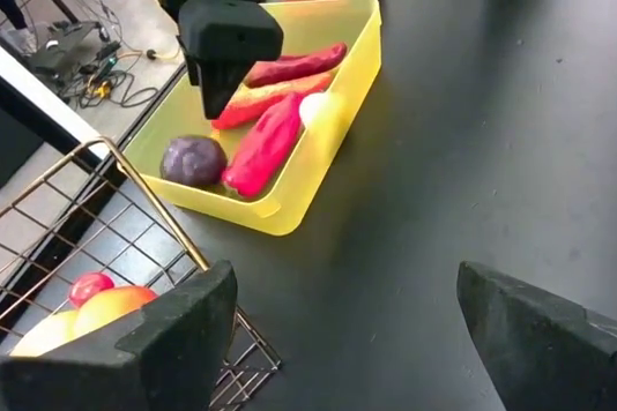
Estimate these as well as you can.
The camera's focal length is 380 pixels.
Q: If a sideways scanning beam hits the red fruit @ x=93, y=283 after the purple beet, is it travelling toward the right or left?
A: left
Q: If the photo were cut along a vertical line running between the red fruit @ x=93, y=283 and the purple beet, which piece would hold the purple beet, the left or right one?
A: right
